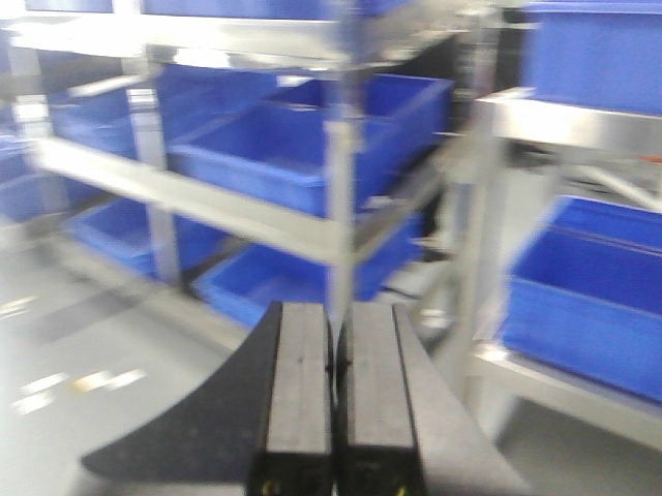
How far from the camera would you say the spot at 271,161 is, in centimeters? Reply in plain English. The estimated depth of the spot at 271,161 from the camera is 148.3 cm.
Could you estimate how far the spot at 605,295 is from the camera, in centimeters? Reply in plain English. The spot at 605,295 lies at roughly 103.3 cm from the camera.
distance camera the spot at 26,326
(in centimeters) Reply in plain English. The spot at 26,326 is at a depth of 177.4 cm.
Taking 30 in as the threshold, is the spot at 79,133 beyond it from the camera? yes
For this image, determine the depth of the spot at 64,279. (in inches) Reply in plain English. The spot at 64,279 appears at a camera distance of 81.8 in.
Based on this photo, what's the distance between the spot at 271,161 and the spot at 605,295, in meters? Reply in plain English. The Euclidean distance from the spot at 271,161 to the spot at 605,295 measures 0.904 m.
